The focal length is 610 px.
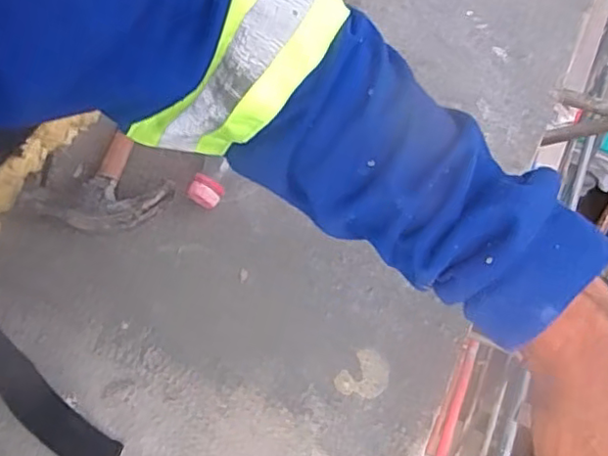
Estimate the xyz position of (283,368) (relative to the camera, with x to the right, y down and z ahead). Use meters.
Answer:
(-0.016, 0.113, 0.497)

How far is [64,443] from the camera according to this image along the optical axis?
1.500 feet

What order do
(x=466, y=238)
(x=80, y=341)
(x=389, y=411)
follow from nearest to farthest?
(x=466, y=238) → (x=389, y=411) → (x=80, y=341)

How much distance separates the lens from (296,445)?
1.522ft

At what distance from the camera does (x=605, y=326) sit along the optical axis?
257 millimetres

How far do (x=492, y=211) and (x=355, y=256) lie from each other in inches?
12.04

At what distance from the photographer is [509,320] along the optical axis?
0.857ft

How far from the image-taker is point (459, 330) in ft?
1.660

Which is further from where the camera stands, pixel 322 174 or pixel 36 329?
pixel 36 329

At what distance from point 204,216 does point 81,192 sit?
0.111m

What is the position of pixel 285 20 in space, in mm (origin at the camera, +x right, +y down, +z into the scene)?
(-7, -82, 244)

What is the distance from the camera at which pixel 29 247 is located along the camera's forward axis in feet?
1.883

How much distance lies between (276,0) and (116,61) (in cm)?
6.6

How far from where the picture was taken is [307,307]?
20.77 inches

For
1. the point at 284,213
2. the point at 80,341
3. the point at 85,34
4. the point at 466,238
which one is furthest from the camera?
the point at 284,213

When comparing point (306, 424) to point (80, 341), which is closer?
point (306, 424)

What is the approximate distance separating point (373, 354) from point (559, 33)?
1.508 feet

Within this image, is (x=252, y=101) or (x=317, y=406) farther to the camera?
(x=317, y=406)

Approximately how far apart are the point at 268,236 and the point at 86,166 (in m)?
0.198

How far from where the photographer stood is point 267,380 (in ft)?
1.617

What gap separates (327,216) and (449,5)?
1.811 ft

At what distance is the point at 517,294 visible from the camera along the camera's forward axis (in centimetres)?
25.2

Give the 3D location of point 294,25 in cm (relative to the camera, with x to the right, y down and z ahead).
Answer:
(-0.4, -8.1, 24.6)
